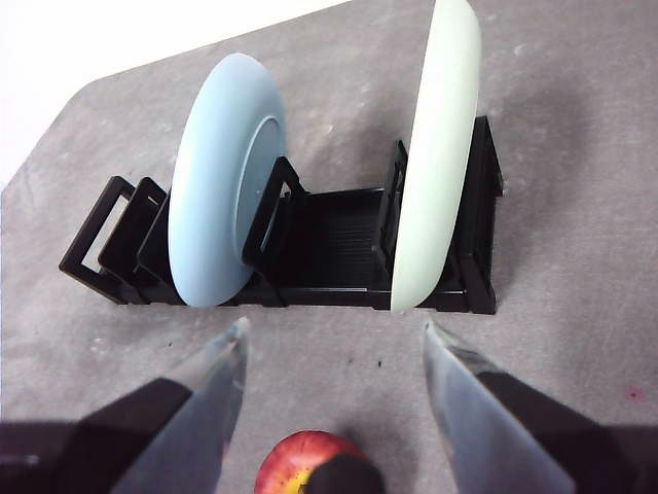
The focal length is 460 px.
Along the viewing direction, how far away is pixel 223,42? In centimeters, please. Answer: ~75.7 cm
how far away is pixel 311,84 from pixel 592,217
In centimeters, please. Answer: ~37.7 cm
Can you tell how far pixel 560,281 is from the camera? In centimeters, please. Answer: ~32.0 cm
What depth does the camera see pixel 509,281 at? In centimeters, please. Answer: ~33.6 cm
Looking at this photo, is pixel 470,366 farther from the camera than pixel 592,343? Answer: Nope
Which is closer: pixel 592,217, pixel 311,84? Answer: Pixel 592,217
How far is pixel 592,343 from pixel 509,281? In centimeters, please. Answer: ~6.7 cm
